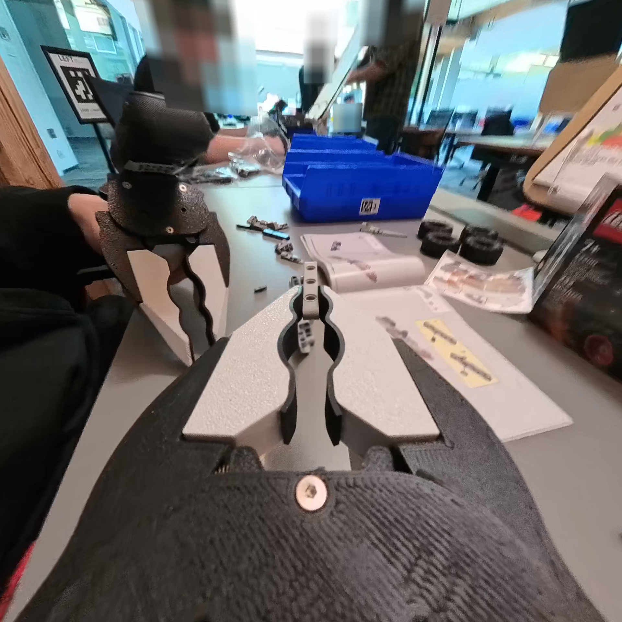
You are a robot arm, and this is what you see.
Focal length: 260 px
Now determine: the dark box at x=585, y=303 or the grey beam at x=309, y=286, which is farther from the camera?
the dark box
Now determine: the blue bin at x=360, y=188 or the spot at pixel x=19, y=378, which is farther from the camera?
the blue bin at x=360, y=188
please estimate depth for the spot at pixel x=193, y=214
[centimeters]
22.5 cm
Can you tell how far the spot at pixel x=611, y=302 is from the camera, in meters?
0.223 m
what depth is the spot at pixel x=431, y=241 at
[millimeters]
408 mm
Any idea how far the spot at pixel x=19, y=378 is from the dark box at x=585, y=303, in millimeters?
481 mm
